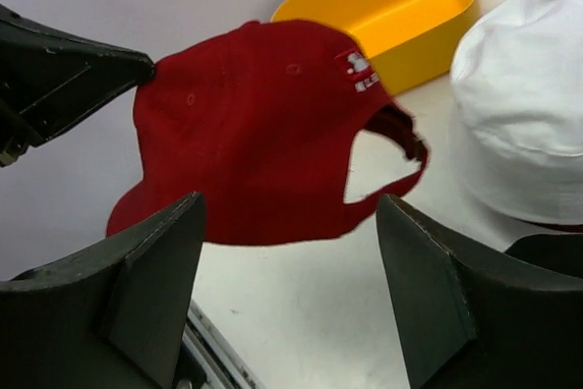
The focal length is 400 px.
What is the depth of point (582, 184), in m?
0.324
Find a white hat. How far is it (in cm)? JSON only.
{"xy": [533, 126], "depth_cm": 29.2}
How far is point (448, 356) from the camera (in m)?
0.079
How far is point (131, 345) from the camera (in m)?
0.085
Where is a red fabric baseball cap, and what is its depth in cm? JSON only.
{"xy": [250, 116], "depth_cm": 21.8}
